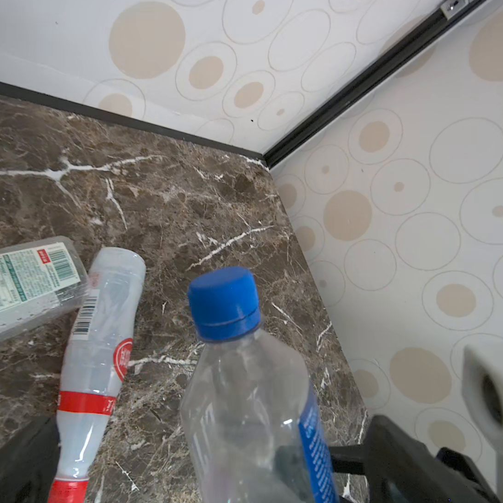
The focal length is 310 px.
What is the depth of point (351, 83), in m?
0.638
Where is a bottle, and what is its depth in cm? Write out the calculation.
Location: (101, 338)
Opposite edges: (61, 371), (120, 386)
Size in the image = √((120 − 61)² + (386 − 371)²) = 61 px
True size ≈ 5.0 cm
Distance from the camera = focal length × true size / size in the image = 310 × 5.0 / 61 = 25.4 cm
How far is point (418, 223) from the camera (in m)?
0.600
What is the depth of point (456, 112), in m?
0.548
